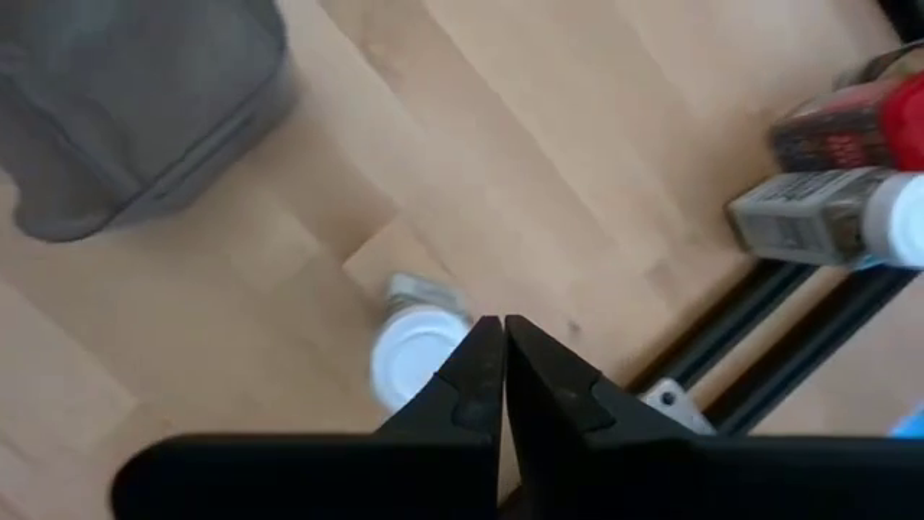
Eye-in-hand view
Prompt: After giving the photo a quarter turn to the left, is the gripper above or below the white-lidded jar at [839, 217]?
Response: below

Prompt: Suppose a detector swapped the horizontal pixel positions of the white-lidded jar and the white lid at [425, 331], with x growing rightward. Would the x-value it gives the white lid be too large or too small?
Response: too large

Prompt: Measuring distance in pixels from the image's bottom edge, which of the white lid or the white-lidded jar is farther?
Response: the white-lidded jar

Prompt: After applying np.flipud to the image, which would appear higher, the white lid or the white-lidded jar?
Response: the white lid

